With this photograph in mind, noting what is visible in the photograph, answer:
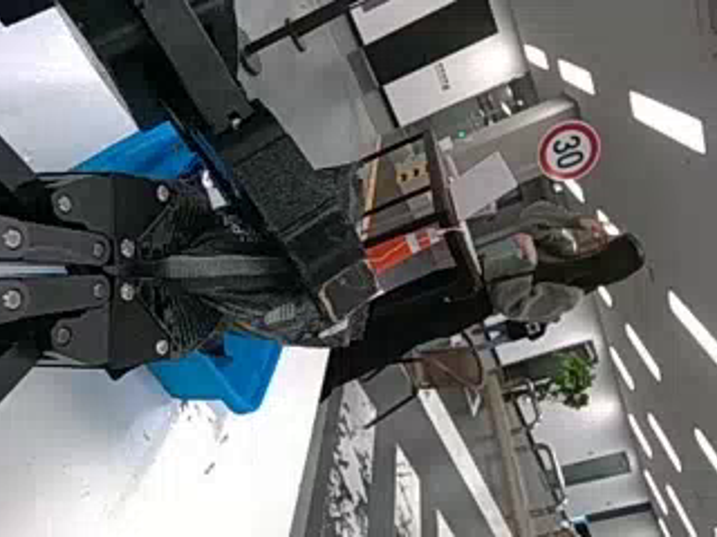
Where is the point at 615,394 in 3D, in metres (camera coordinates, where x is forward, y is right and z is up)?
(7.468, 4.024, -1.989)

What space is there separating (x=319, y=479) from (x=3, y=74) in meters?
2.042

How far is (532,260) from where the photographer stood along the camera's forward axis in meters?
1.770

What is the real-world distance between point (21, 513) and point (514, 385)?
8.290m

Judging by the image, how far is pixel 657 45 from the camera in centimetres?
344.9

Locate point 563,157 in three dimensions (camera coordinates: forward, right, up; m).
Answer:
(3.522, 1.511, 0.819)

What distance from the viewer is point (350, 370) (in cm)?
202.9

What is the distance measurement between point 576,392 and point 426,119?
4.916 meters

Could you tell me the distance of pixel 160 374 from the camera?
41.9cm

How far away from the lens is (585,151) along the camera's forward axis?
347.9 cm

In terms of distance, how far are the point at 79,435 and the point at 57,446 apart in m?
0.018

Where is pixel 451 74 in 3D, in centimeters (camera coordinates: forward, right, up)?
(683.8, 132.1, 275.6)

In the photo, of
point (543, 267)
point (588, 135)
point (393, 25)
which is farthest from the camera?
point (393, 25)

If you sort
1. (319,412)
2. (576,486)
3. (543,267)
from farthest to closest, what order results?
(576,486), (319,412), (543,267)

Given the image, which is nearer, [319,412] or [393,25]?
[319,412]

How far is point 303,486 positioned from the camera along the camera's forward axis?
1977 mm

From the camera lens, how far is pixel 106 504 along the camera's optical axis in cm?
34.3

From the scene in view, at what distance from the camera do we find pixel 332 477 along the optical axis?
2.220 meters

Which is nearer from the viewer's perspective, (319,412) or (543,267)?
(543,267)

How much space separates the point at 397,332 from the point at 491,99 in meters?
5.969

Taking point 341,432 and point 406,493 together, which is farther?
point 406,493

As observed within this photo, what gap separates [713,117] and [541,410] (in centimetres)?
569.0

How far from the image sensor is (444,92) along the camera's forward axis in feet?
22.830
